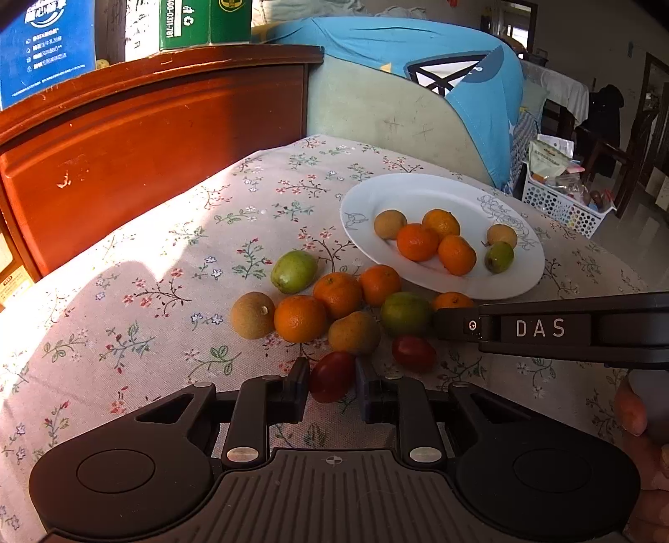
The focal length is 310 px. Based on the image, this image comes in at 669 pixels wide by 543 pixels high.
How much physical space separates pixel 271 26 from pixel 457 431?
625 millimetres

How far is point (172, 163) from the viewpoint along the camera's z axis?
304 millimetres

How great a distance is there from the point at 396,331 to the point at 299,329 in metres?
0.057

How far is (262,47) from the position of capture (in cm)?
29.4

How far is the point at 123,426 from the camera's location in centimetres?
6.1

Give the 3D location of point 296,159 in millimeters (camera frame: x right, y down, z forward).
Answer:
(-52, -175, 395)

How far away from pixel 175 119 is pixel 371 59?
27.9 centimetres

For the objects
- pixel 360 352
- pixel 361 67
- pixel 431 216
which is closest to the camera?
pixel 360 352

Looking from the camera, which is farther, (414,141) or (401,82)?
(414,141)

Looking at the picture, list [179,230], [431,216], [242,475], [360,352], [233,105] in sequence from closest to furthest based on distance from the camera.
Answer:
1. [242,475]
2. [360,352]
3. [431,216]
4. [179,230]
5. [233,105]

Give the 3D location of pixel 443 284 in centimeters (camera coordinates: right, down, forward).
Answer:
(7.8, -0.3, 21.7)

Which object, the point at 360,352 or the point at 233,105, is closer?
the point at 360,352

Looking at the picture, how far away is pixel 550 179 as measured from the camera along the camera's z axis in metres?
0.935

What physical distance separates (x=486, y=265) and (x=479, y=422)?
0.199 meters

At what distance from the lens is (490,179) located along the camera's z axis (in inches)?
14.66

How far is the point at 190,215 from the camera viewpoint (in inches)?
11.44

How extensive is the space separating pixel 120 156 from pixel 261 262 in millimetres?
197

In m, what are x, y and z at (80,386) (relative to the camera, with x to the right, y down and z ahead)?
(-0.161, 0.062, 0.141)

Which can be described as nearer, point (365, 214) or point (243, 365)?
point (243, 365)

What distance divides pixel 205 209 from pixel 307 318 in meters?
0.203

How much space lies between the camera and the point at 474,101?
31.6 centimetres

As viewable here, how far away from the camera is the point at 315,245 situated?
264mm

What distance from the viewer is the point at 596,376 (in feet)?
0.559
